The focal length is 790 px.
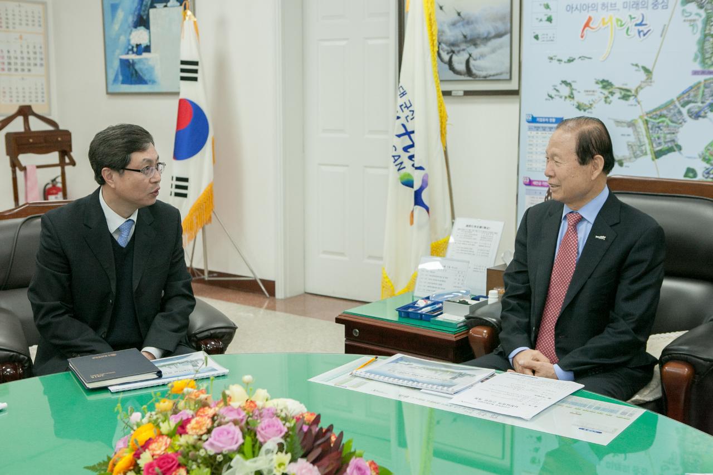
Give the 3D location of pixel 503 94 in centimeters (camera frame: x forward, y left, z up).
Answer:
(443, -83, 80)

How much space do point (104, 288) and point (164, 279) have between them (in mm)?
201

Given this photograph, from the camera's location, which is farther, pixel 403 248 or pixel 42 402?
pixel 403 248

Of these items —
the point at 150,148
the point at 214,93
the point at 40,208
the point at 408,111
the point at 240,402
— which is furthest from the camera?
the point at 214,93

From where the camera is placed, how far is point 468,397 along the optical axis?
1881mm

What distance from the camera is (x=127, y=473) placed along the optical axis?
1143 mm

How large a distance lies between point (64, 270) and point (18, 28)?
488cm

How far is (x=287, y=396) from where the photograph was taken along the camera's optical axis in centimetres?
192

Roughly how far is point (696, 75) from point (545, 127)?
28.7 inches

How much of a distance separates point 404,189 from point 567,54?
3.79 feet

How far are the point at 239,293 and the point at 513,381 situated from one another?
12.8ft

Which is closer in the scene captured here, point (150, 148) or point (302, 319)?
point (150, 148)

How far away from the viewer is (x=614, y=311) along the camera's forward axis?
251cm

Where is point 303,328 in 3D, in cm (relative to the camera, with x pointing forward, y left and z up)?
(477, 32, -55)

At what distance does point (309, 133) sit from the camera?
5453mm

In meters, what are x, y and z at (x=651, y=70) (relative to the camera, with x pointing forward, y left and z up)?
(3.55, -1.33, 0.75)

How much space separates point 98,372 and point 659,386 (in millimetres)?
1708

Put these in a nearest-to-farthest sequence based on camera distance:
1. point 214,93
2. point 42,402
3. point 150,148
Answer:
point 42,402, point 150,148, point 214,93

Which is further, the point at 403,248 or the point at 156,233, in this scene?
the point at 403,248

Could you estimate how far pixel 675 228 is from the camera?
9.37 ft

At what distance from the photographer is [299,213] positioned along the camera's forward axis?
553cm

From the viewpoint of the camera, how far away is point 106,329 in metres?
2.63

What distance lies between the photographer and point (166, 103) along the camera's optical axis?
240 inches
